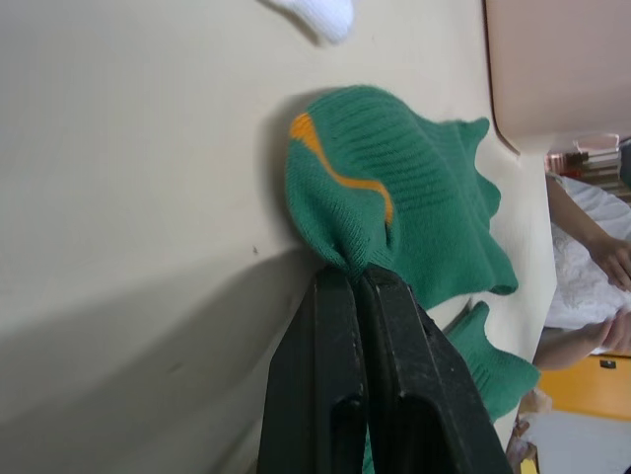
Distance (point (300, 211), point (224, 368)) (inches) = 1.5
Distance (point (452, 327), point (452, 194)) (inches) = 3.7
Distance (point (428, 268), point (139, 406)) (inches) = 3.7
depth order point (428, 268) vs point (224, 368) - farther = point (428, 268)
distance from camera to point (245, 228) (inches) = 3.6
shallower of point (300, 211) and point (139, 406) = point (139, 406)
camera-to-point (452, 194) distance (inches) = 5.1
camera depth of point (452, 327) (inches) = 7.8
